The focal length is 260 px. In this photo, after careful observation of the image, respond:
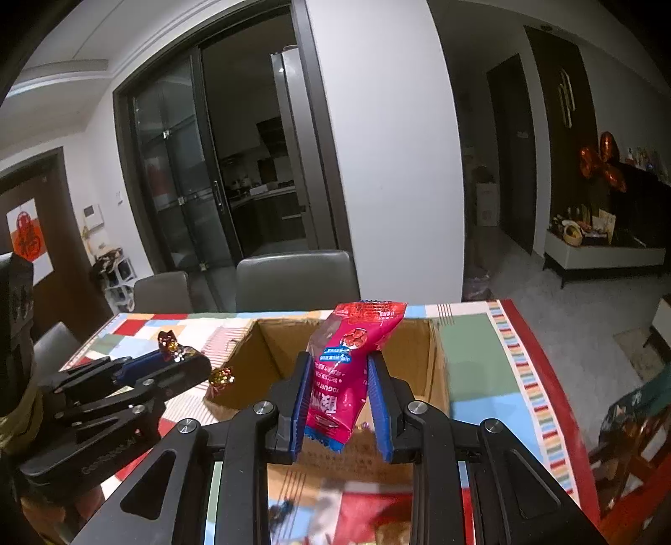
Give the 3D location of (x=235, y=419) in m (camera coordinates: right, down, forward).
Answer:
(-0.033, 0.042, 0.070)

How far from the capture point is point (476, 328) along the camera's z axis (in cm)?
45.4

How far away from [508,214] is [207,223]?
3.113 metres

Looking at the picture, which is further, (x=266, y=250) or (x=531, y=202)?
(x=266, y=250)

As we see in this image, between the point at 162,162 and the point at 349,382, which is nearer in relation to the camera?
the point at 349,382

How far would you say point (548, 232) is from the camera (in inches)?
64.73

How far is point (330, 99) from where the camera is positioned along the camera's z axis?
962 millimetres

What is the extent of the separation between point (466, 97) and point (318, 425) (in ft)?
12.107

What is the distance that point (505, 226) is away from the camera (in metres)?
2.687

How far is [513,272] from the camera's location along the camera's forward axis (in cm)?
190.7

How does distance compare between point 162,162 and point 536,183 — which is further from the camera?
point 536,183

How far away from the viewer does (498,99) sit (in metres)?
1.917

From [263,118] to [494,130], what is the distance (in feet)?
9.630

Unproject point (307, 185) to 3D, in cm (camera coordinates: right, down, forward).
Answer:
(-18.6, -60.6, 141.8)

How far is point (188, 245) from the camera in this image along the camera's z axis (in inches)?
63.56

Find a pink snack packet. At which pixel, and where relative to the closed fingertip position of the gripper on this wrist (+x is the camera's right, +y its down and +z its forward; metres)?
[348, 365], offset (0.003, -0.003, -0.021)

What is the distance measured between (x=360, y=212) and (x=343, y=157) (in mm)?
289

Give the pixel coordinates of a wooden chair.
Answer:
[629,440]

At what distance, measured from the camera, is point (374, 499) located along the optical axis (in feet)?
0.750
